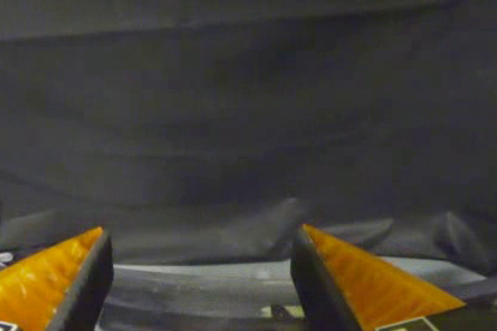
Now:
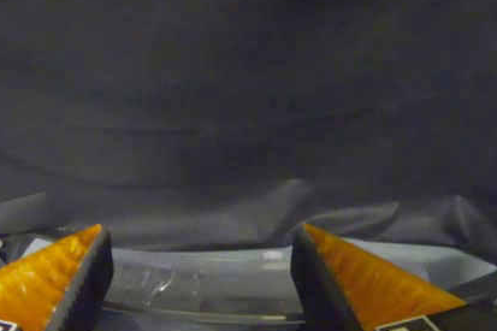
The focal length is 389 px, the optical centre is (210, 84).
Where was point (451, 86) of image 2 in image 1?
[435, 116]
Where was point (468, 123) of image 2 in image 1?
[454, 147]
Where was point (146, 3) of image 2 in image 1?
[152, 54]
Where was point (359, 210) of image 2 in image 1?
[353, 226]
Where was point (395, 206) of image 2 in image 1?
[388, 222]
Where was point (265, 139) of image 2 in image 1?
[261, 165]
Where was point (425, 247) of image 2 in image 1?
[417, 260]
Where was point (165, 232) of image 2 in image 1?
[169, 246]
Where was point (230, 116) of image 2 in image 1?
[229, 146]
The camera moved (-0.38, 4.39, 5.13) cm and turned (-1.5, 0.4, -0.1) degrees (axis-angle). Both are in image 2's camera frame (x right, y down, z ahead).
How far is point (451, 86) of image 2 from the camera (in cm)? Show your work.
Same point in image 1: (435, 116)
Lens distortion: too large to triangulate
Estimated depth: about 51.2 cm
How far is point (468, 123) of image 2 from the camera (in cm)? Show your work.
Same point in image 1: (454, 147)
Lens distortion: too large to triangulate
Estimated depth: about 60.1 cm
